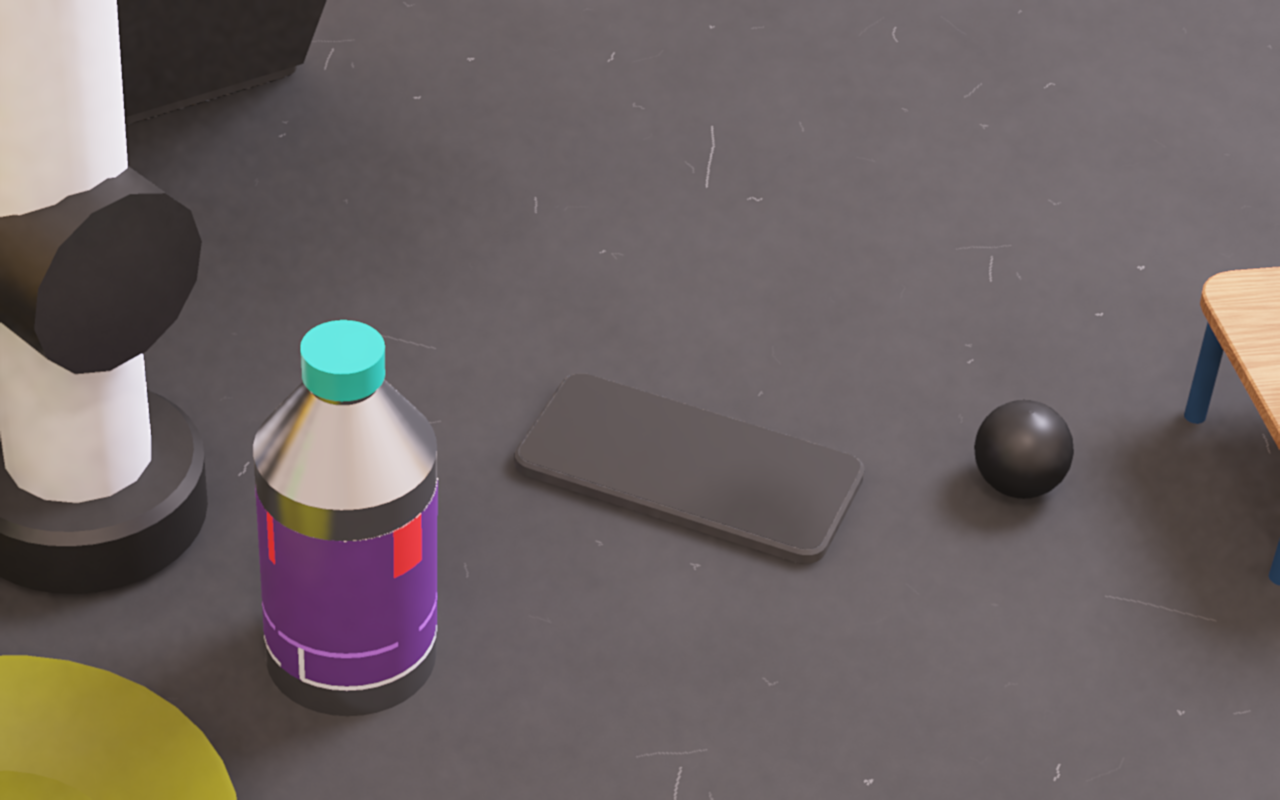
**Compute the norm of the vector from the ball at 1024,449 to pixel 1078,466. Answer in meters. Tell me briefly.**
Close to 0.057 m.

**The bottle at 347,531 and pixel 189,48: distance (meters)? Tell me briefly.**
Roughly 0.401 m.

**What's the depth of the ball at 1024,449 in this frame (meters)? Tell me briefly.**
1.095 m or so.

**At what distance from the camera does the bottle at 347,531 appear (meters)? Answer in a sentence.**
That's 0.942 m.

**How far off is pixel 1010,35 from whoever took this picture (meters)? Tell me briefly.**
Approximately 1.407 m.

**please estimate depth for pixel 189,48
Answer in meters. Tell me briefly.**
About 1.258 m.

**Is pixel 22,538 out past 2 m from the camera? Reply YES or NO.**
NO

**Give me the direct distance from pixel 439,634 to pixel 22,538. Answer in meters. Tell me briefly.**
Just about 0.171 m.

